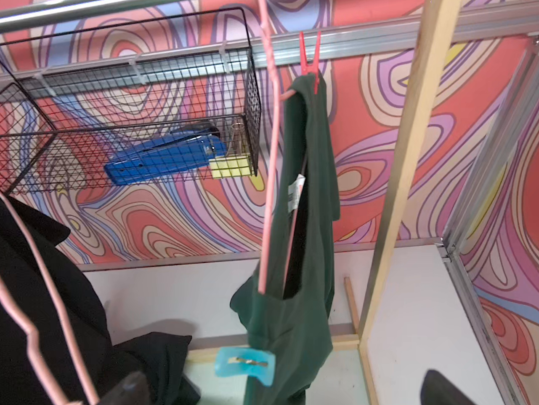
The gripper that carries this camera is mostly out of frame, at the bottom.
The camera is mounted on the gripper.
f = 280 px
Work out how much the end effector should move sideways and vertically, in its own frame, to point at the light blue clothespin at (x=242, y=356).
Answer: left 25 millimetres, down 42 millimetres
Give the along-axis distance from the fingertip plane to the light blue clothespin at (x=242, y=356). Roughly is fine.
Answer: about 46 millimetres
